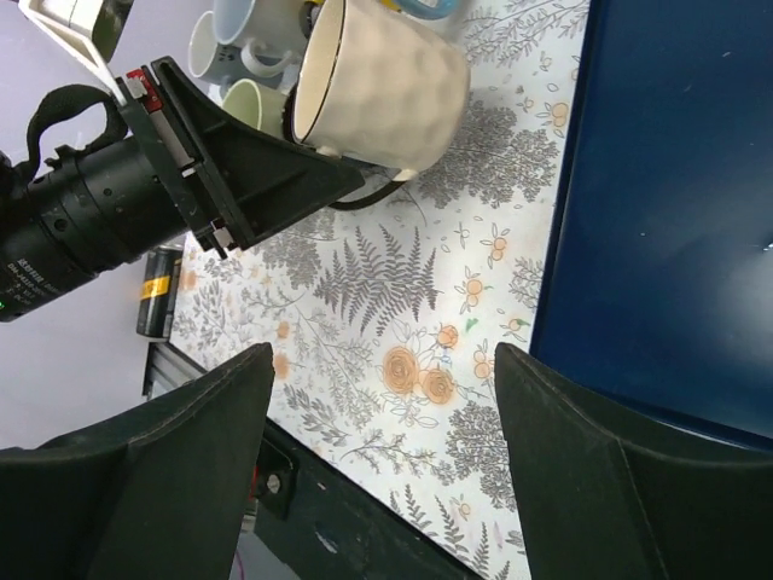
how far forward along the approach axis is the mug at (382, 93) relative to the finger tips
Close to 16.3 centimetres.

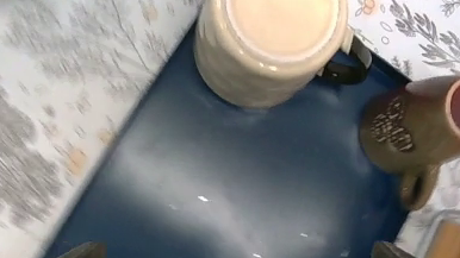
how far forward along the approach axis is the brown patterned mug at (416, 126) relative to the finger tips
Close to 14.3 centimetres.

